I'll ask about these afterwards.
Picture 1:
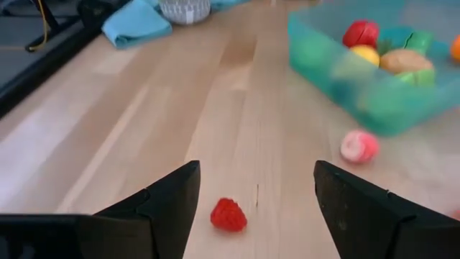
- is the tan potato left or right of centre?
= right
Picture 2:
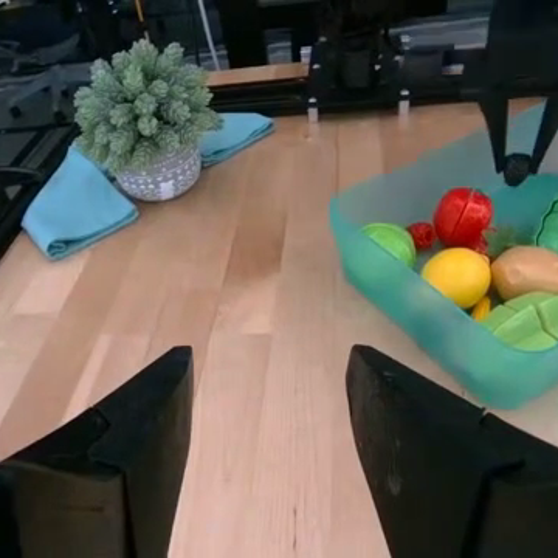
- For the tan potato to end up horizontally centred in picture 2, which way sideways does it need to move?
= left
